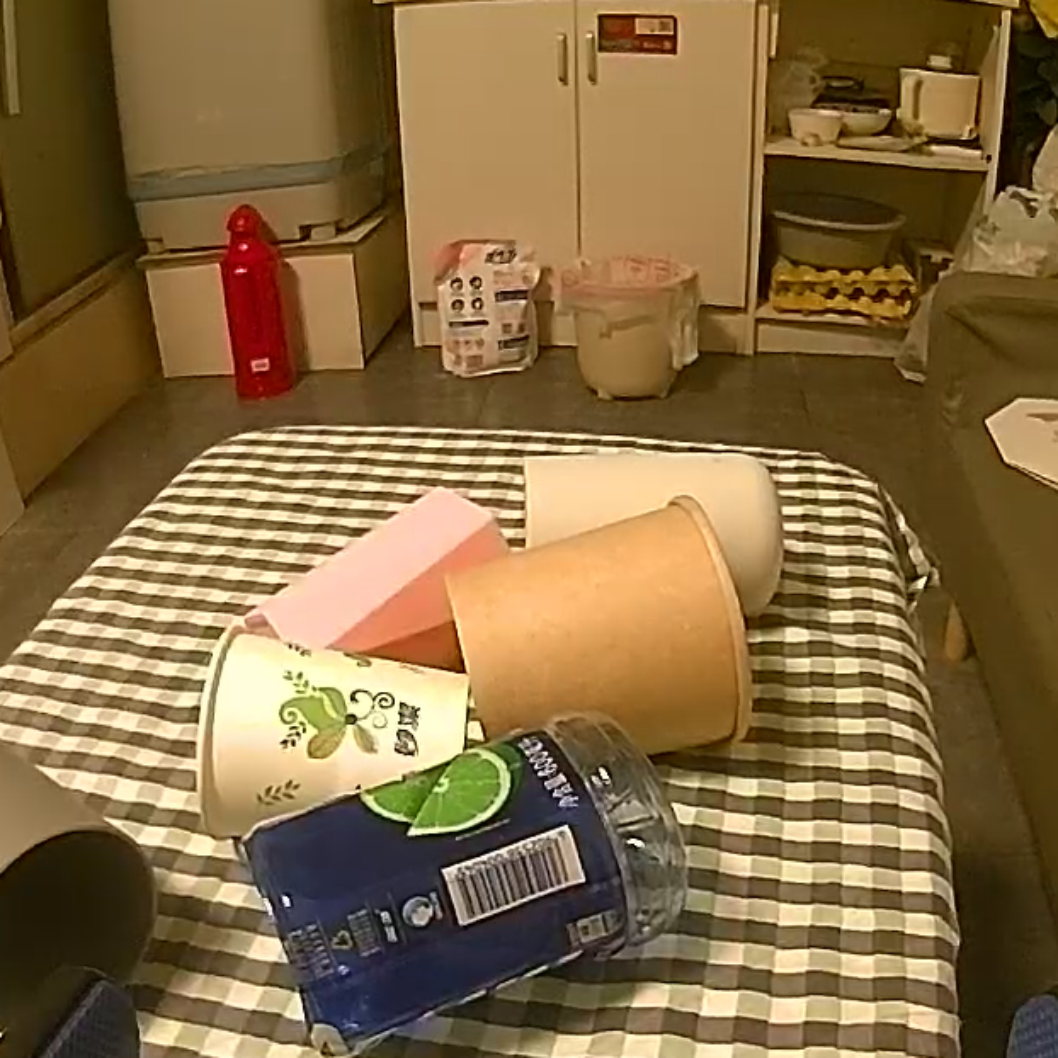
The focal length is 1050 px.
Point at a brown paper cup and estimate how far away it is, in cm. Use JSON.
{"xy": [621, 621], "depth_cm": 32.8}
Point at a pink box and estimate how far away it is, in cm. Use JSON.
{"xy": [375, 599], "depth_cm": 37.7}
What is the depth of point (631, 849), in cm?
27.0
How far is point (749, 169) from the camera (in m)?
1.830
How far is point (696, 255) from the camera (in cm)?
194.4
